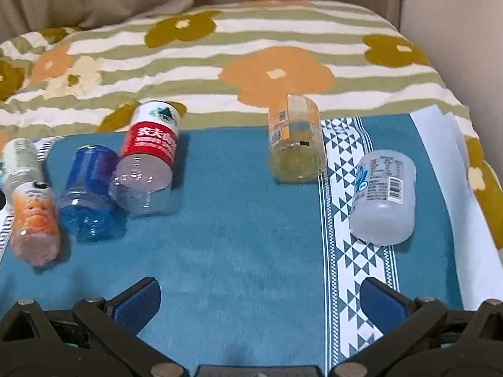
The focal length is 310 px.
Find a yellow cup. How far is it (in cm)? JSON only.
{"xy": [297, 141], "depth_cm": 28.8}
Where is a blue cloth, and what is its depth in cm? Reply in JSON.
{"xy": [235, 234], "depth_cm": 30.2}
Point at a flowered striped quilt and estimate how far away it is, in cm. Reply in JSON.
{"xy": [274, 45], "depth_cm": 83.0}
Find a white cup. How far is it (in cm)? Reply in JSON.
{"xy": [385, 196], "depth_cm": 24.5}
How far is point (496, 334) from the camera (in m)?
0.07
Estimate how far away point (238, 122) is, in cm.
66.3
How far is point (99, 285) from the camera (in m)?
0.28
